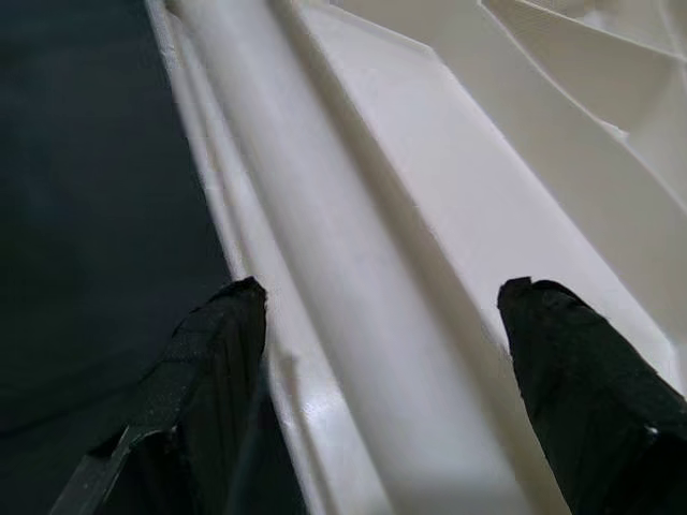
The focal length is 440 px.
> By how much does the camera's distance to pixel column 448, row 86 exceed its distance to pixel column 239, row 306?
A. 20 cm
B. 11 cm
B. 11 cm
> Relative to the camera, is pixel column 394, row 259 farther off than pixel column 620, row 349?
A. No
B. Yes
B. Yes
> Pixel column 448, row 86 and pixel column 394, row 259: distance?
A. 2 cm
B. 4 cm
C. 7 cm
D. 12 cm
D. 12 cm
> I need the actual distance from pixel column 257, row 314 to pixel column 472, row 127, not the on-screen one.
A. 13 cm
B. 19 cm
A. 13 cm
